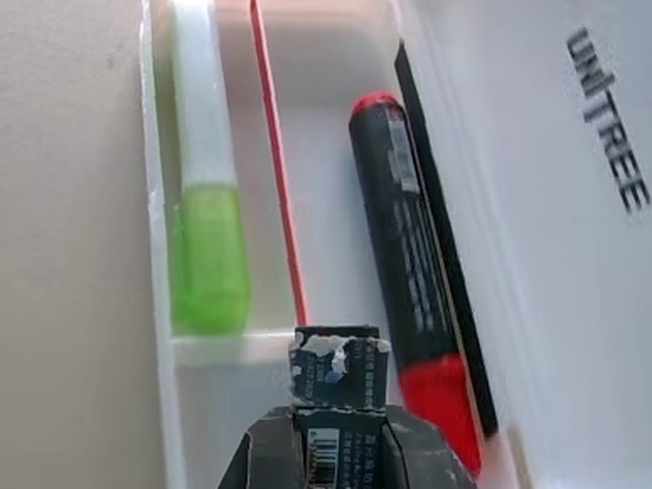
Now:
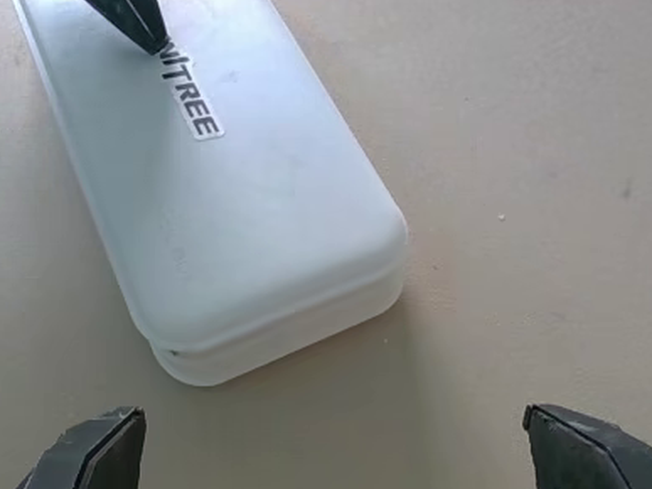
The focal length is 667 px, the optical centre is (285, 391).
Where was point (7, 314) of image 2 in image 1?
[3, 398]
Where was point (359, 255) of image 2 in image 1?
out of view
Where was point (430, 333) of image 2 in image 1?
out of view
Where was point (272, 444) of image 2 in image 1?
out of view
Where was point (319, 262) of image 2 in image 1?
out of view
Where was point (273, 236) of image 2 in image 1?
hidden
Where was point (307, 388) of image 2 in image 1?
out of view
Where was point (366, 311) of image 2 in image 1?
out of view
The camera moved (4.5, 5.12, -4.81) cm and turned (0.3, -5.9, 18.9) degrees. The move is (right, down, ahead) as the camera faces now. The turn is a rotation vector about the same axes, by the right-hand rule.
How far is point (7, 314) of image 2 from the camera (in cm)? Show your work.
In image 1: (3, 398)
Lens distortion: small
Corrected for the turn = (3, 398) rotated by (-0.3, 5.9, -18.9) degrees = (97, 478)
Parallax in y = 478 - 314 = 164 px
Pixels from centre = 478 - 391 = 87 px
Depth = (focal length * move down - pixels from centre * move ahead) / parallax = (667 * 5.12 - 87 * (-4.81)) / 164 = (3415.04 - (-418.47)) / 164 = 3833.51 / 164 = 23.4 cm
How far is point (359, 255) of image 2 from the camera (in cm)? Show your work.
In image 1: out of view, so can't triangulate
Estimated depth ≈ 20.5 cm
